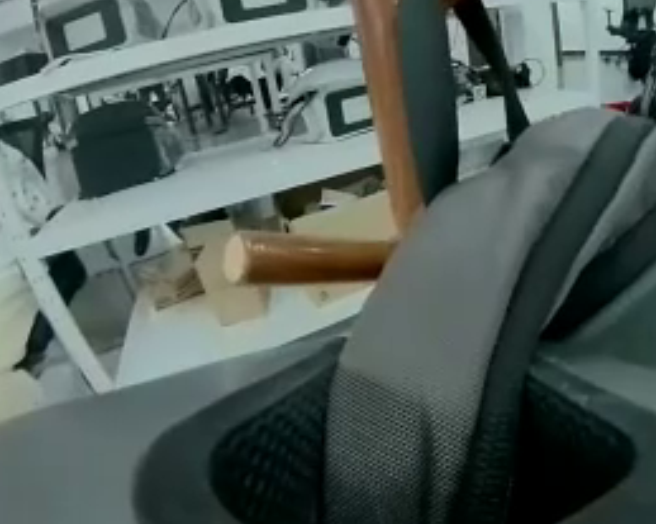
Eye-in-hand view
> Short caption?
Close-up of a grey strap near white shelving
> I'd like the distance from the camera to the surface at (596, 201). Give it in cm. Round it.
approximately 10 cm
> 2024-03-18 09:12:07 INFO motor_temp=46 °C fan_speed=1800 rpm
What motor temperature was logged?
The logged motor temperature was 46 °C.
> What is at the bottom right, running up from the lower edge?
It is a wide grey padded strap with a dark edge.
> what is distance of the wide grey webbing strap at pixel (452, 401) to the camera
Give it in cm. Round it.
approximately 10 cm
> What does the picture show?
A wide grey strap and brown wooden-looking bars fill the foreground, with white shelves holding boxes and equipment behind them.
